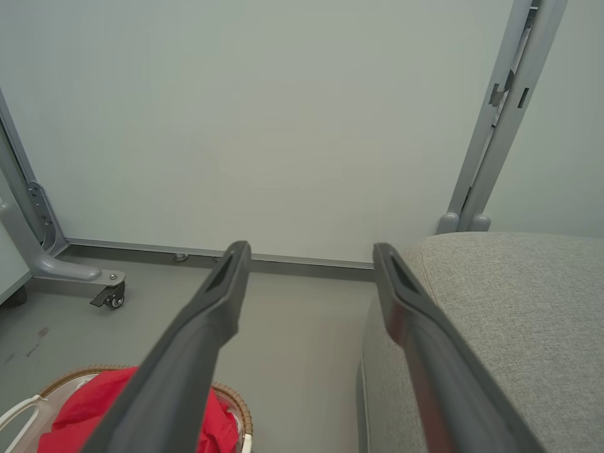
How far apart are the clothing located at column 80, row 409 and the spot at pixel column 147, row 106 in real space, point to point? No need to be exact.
52 centimeters
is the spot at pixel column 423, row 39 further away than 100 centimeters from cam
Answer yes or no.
No
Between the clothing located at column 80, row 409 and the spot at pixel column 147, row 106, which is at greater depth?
The spot at pixel column 147, row 106
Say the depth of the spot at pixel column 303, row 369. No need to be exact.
60 centimeters
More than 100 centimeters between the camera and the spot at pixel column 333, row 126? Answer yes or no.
No
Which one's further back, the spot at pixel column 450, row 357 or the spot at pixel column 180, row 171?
The spot at pixel column 180, row 171
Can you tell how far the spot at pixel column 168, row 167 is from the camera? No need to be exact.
67 centimeters
